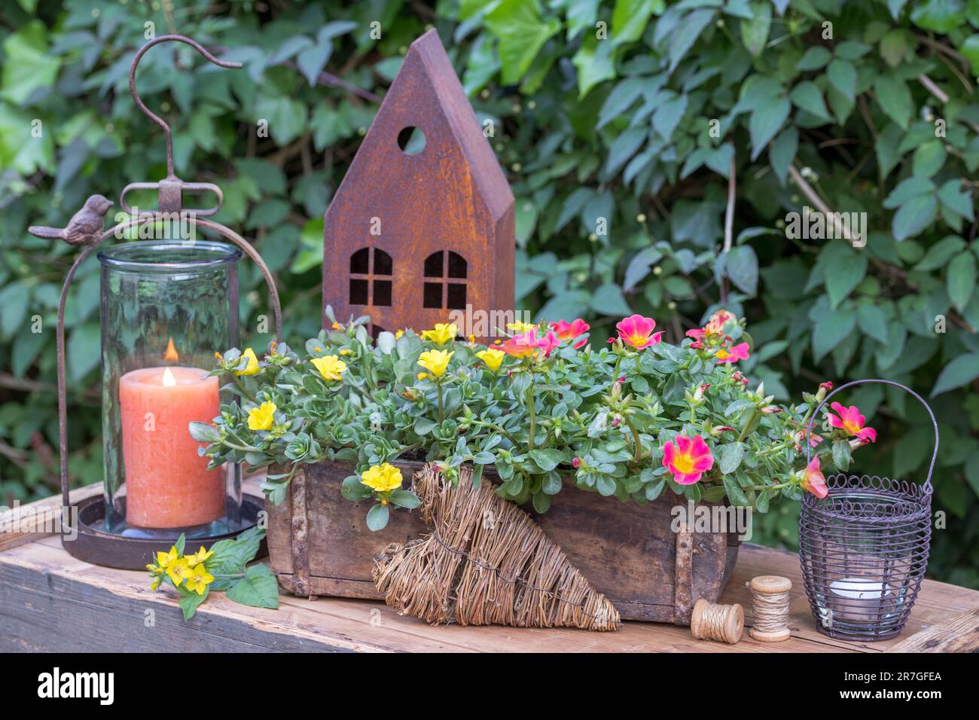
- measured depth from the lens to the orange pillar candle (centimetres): 115.2
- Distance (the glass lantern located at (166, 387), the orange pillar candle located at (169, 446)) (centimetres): 4.2
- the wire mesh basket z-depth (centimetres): 103.6
